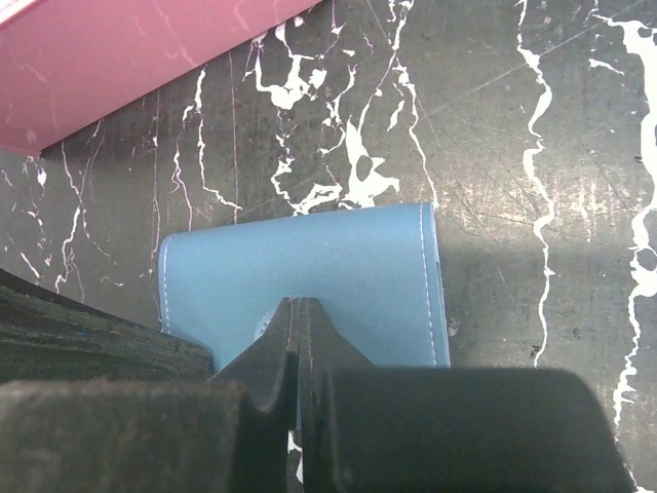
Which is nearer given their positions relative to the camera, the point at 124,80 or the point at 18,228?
the point at 124,80

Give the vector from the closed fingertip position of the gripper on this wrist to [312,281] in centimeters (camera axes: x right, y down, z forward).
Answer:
(0.3, -0.9, 0.2)

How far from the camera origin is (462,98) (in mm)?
163

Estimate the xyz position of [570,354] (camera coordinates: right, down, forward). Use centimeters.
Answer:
(8.3, 3.7, 15.6)

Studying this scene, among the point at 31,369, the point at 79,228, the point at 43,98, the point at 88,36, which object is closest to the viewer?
the point at 31,369

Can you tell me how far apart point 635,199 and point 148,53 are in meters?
0.181

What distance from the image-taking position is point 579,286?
154mm

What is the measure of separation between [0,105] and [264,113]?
0.336ft

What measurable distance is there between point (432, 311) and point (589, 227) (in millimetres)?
63

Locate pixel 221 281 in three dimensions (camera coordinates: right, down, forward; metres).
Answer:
(-0.040, 0.013, 0.163)

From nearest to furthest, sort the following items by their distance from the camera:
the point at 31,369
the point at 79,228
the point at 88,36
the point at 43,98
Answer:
the point at 31,369 < the point at 88,36 < the point at 43,98 < the point at 79,228

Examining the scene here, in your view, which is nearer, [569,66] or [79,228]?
[569,66]

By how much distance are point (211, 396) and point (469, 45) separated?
6.50 inches

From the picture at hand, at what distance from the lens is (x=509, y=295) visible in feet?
0.526

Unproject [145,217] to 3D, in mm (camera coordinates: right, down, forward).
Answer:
(-84, -13, 200)

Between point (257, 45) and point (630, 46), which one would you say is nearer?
point (630, 46)

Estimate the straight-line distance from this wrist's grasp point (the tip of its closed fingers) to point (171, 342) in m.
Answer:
0.047

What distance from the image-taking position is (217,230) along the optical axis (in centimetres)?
16.9

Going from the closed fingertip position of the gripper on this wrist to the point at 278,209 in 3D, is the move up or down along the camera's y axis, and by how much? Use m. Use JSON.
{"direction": "up", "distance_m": 0.036}

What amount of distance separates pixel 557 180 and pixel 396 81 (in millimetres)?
67

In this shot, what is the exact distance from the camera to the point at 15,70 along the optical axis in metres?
0.149

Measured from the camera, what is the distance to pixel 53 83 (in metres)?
0.165

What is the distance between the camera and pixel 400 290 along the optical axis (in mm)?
142

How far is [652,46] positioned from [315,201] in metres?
0.123

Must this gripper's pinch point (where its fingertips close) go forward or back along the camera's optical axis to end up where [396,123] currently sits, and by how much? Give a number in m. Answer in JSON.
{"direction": "forward", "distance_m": 0.021}

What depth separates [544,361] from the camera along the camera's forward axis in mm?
158

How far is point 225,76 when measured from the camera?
0.188 meters
